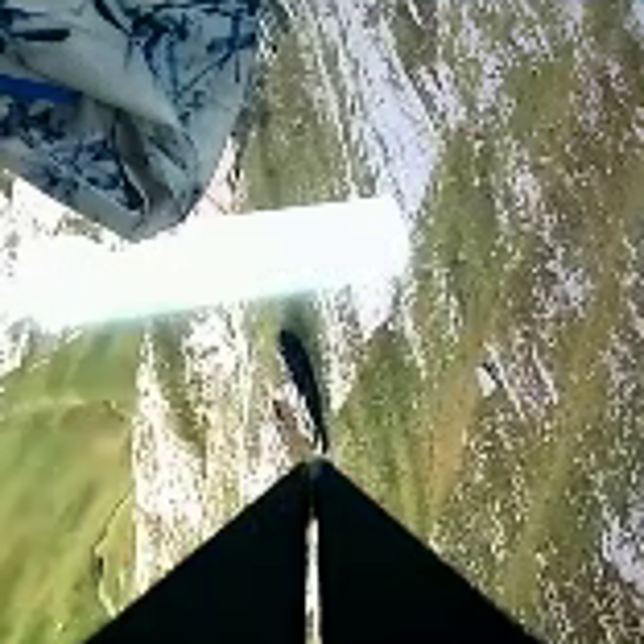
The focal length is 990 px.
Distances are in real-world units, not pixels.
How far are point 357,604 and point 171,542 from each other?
387 millimetres

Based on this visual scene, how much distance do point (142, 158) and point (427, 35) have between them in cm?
22.4

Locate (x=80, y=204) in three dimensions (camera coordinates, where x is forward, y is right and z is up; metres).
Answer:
(0.538, -0.131, 0.064)

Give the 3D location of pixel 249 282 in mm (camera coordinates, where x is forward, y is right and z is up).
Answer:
(563, -41, 22)

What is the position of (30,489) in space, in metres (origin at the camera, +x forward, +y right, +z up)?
(0.144, -0.043, -0.025)

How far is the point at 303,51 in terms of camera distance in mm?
628

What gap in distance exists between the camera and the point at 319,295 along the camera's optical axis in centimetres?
57.3

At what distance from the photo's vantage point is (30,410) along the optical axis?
50.4 centimetres

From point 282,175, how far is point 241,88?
0.190ft

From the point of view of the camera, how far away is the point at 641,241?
650 millimetres

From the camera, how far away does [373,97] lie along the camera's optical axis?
0.630 m

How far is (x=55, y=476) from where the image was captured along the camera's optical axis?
1.622 feet

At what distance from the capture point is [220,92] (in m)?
0.588

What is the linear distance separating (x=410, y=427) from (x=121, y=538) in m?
0.172

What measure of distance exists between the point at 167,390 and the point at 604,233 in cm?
30.3

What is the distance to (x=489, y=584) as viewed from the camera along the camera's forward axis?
54.3 centimetres

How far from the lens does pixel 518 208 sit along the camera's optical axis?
2.070ft

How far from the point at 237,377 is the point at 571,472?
0.668 feet
